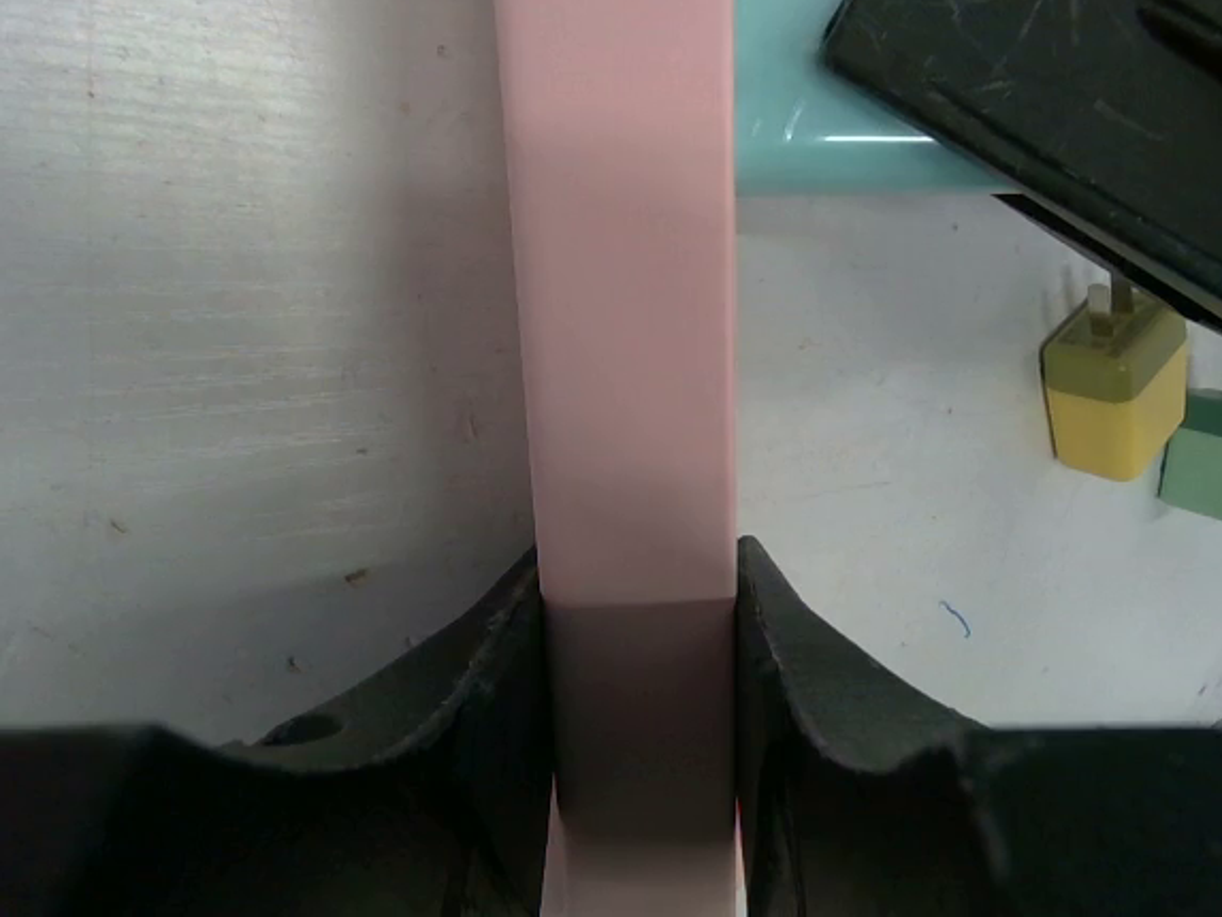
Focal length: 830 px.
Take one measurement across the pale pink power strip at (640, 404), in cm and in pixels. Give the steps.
Real span ≈ 2.5 cm
Opposite edges: (527, 405), (732, 404)
Span in the image = √((732 - 527)² + (405 - 404)²) = 205 px
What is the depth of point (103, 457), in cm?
10.5
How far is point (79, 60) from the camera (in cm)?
9.6
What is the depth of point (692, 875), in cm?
11.9
